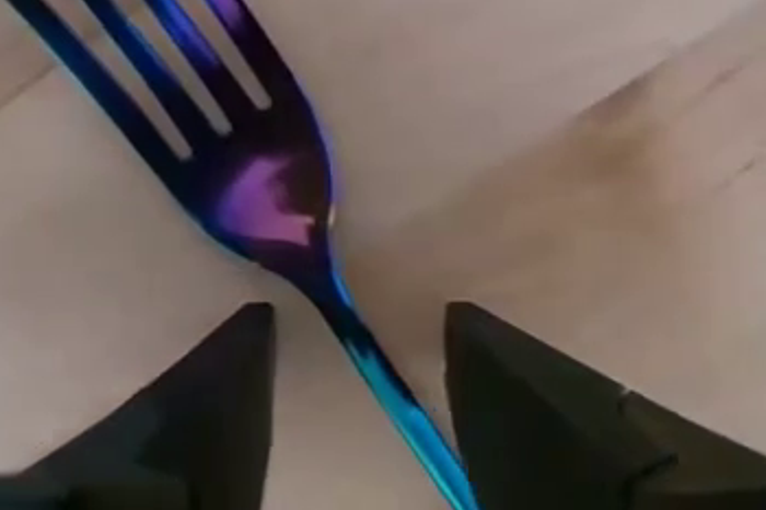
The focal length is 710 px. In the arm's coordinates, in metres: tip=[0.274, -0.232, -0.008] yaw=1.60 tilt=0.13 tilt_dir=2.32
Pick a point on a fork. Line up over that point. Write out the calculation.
Fork: at (230, 145)
Going straight down, the gripper lands at: (364, 340)
Gap right in the picture: about -0.020 m
Gap up in the picture: about 0.031 m
Picture right, in the arm's axes = (cos(yaw), sin(yaw)) = (cos(1.60), sin(1.60)) = (-0.029, 1.000)
Picture up, in the arm's axes = (-sin(yaw), cos(yaw)) = (-1.000, -0.029)
Move = gap right * picture right + gap up * picture up = -0.020 * (-0.029, 1.000) + 0.031 * (-1.000, -0.029) = (-0.030, -0.021) m
Goal = tip + move = (0.274, -0.232) + (-0.030, -0.021) = (0.244, -0.253) m
Length of the move = sqrt((-0.030)^2 + (-0.021)^2) = 0.037 m
Lined up already (within 0.02 m)? 0.037 >= 0.02, so no
